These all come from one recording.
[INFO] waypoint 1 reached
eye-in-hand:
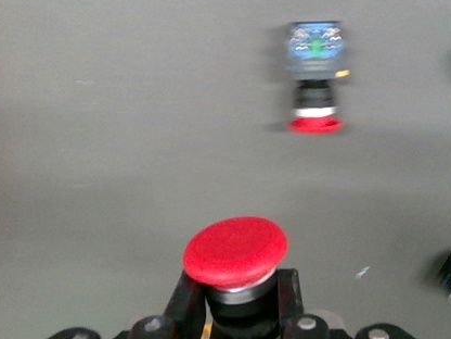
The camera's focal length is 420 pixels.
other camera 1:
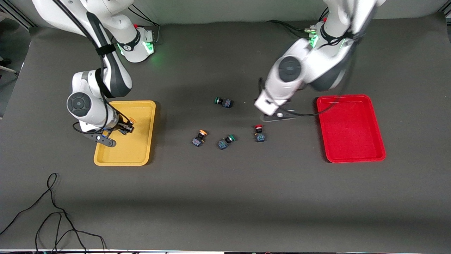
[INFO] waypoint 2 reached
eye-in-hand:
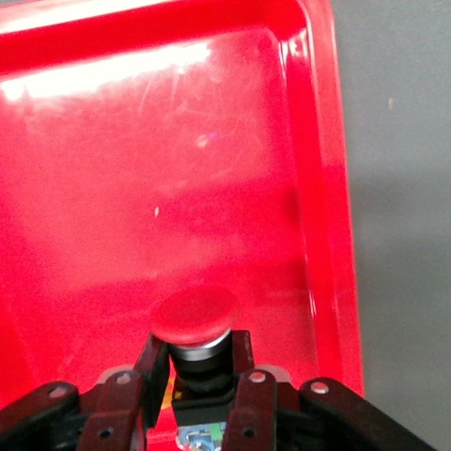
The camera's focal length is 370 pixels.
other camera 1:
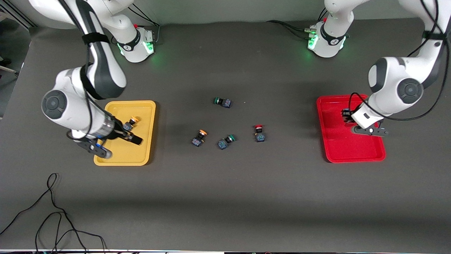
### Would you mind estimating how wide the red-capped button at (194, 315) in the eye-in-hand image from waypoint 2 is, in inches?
about 1.3 inches

